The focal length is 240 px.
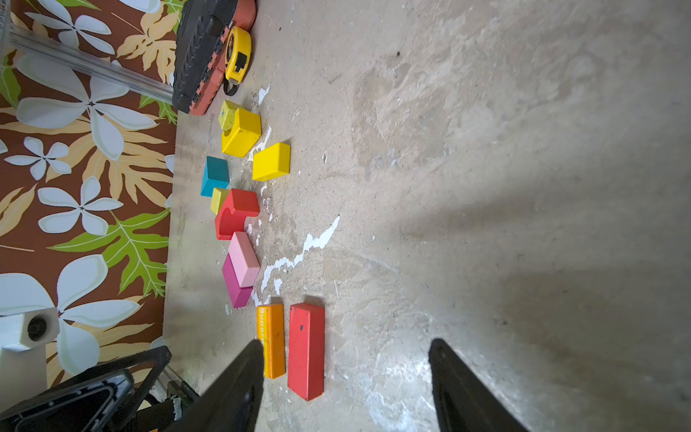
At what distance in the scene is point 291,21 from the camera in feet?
0.905

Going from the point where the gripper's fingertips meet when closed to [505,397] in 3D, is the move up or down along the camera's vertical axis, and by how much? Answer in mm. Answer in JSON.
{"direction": "down", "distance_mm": 24}

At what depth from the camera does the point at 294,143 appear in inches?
9.82

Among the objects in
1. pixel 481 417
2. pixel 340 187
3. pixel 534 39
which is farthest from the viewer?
pixel 340 187

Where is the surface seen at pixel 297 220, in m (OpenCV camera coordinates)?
(-0.045, 0.005, 0.232)

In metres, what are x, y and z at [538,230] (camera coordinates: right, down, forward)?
(0.082, 0.006, 0.103)

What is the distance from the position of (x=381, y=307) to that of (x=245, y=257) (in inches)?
7.20

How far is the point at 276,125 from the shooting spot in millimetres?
280

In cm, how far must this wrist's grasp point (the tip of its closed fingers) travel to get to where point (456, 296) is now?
6.6

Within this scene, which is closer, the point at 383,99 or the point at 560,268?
the point at 560,268

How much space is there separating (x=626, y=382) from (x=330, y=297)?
0.502 ft

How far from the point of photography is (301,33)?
25.7cm

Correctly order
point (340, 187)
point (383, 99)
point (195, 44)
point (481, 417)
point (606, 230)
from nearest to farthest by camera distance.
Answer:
point (481, 417) → point (606, 230) → point (383, 99) → point (340, 187) → point (195, 44)

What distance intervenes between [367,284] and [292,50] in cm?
24.8

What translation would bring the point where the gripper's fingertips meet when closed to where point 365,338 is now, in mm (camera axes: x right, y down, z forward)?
(15, 27, 68)

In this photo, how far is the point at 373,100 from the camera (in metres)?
0.176

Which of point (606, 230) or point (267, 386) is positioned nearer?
point (606, 230)

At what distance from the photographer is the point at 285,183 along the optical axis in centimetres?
25.5

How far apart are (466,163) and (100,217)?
0.856 meters

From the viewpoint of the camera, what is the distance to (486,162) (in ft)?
0.392

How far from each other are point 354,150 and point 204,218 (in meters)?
0.381

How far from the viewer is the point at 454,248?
0.416 ft

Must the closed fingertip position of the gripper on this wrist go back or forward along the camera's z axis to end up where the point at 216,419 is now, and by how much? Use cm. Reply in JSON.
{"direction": "back", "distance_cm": 3.1}

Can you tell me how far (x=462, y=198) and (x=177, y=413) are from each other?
53.8 cm

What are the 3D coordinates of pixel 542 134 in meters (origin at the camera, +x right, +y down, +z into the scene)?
(0.085, -0.032, 0.105)

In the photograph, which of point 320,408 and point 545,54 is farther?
point 320,408

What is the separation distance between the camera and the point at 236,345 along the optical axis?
0.307 metres
